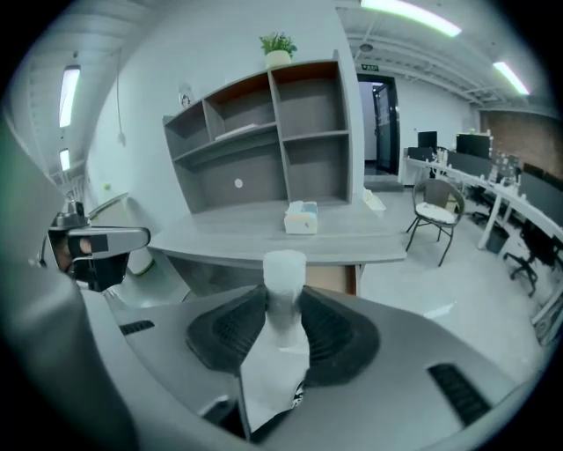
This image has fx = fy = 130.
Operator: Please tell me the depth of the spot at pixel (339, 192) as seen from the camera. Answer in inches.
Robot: about 23.7 inches
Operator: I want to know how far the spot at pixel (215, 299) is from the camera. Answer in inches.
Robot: about 3.0 inches
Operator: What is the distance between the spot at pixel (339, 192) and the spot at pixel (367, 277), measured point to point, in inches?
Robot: about 32.9 inches
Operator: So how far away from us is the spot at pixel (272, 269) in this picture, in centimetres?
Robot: about 10.6 centimetres
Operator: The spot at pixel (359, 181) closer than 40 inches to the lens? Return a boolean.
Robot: true
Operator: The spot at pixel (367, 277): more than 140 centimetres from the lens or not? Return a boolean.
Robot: false
